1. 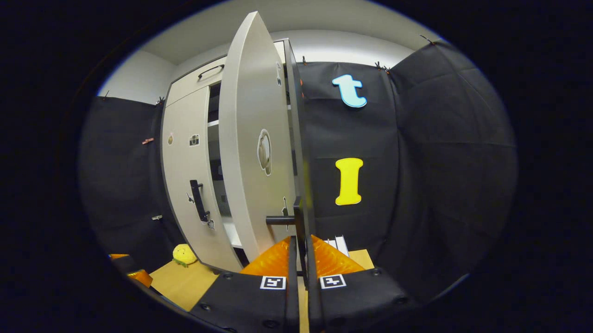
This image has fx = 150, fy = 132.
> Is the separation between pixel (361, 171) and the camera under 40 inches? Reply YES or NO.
YES
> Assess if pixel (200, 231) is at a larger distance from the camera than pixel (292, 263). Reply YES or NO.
YES
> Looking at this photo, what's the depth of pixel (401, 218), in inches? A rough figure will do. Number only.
30
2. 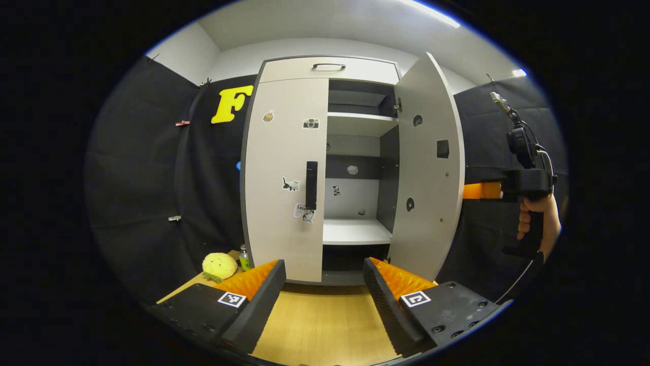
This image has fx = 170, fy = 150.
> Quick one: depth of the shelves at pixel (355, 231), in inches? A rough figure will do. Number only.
24
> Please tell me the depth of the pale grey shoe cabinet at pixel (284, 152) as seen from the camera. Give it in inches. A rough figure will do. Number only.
18
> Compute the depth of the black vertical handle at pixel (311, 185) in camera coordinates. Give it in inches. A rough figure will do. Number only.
17
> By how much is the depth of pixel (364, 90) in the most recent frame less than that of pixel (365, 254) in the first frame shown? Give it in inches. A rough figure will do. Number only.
6
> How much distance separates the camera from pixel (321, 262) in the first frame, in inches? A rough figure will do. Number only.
3
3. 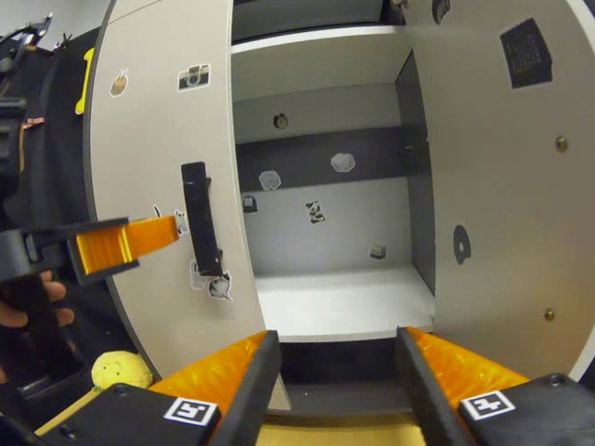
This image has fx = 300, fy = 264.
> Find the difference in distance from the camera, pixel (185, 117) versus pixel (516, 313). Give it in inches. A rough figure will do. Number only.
7
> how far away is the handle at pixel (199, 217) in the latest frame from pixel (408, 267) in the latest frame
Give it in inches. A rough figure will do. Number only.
18
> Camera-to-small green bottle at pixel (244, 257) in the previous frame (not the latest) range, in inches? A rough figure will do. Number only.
25
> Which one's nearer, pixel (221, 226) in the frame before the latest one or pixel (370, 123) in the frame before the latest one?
pixel (370, 123) in the frame before the latest one
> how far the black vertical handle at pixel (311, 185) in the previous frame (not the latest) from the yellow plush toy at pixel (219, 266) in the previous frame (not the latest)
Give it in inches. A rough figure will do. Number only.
26
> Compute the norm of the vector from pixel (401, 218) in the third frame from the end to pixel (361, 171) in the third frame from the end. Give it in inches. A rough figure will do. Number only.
20
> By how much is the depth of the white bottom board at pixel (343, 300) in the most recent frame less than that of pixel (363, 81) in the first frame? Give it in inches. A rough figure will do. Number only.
8
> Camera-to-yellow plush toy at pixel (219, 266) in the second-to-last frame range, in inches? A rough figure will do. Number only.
22
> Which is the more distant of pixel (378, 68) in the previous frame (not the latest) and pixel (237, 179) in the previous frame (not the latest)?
pixel (237, 179) in the previous frame (not the latest)
